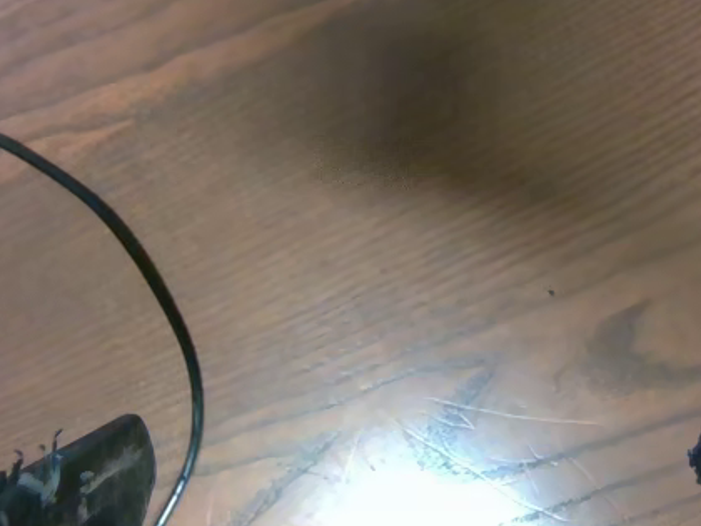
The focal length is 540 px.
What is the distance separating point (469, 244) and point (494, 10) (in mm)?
112

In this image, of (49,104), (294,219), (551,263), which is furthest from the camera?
(49,104)

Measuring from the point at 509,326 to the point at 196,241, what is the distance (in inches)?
6.13

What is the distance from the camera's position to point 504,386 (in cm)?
24.3

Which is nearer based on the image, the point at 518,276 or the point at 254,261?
the point at 518,276

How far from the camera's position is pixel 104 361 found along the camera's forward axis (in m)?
0.278

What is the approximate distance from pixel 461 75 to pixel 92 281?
205mm

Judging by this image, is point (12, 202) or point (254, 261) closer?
point (254, 261)

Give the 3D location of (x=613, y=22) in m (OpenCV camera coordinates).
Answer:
(0.124, -0.113, 0.243)

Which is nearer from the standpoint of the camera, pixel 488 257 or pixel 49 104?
pixel 488 257

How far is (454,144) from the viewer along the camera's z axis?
0.832 ft

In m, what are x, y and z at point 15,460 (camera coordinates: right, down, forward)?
(-0.163, 0.097, 0.283)

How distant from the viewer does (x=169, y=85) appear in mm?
280

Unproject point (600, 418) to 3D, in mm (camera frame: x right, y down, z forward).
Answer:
(115, 71, 235)

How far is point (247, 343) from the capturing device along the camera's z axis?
0.872 feet

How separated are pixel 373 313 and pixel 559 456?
0.357 feet

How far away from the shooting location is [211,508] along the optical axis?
10.41 inches

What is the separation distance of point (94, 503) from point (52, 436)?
0.766ft

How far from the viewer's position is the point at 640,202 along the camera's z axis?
0.777ft

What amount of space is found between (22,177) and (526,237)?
25.1cm

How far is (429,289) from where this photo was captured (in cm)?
25.2

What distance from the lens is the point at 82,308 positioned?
0.281 meters

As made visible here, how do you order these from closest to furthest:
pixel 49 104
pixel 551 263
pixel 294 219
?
pixel 551 263 < pixel 294 219 < pixel 49 104
